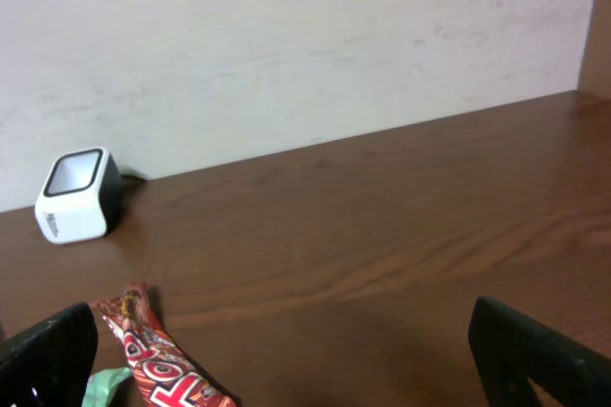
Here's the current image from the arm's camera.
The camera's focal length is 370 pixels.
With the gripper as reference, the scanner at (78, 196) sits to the left.
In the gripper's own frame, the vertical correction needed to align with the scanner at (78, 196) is 11.3 centimetres down.
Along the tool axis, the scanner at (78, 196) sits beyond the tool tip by 34.8 centimetres.
